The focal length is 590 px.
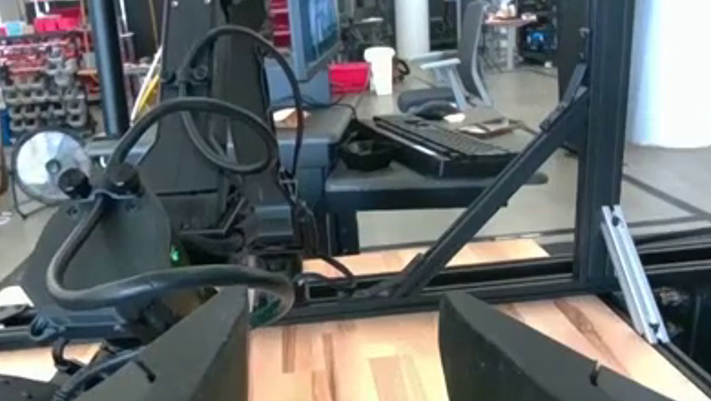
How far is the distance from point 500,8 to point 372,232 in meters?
3.613

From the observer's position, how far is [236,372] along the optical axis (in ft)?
0.287

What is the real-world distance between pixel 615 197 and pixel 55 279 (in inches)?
23.13

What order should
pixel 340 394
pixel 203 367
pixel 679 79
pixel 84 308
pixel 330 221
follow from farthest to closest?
pixel 679 79 > pixel 330 221 > pixel 340 394 > pixel 84 308 > pixel 203 367

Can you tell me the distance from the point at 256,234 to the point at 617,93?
1.432ft

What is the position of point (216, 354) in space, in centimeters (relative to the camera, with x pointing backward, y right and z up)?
(-7.6, -1.9, -2.0)

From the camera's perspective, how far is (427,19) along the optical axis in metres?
4.146

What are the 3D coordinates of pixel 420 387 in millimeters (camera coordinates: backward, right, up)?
(-543, 57, -170)

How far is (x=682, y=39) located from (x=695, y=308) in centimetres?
327.7

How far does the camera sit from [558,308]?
66.6 cm

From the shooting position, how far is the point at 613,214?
2.178 feet

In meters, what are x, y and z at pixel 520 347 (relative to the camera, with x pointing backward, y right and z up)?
(-0.083, 0.022, -0.020)

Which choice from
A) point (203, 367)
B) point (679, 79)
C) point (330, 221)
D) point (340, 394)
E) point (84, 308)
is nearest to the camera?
point (203, 367)

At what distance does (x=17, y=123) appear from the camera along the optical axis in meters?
4.024

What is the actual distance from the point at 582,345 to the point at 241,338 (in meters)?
0.577

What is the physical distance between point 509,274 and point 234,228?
477 millimetres

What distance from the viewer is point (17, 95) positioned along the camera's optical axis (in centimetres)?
399.8

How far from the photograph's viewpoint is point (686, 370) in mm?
556

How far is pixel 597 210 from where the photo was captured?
2.174ft

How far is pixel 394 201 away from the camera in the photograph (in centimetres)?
95.4

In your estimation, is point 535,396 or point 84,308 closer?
point 535,396

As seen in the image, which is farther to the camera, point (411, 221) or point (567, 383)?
point (411, 221)

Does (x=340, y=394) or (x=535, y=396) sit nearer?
(x=535, y=396)
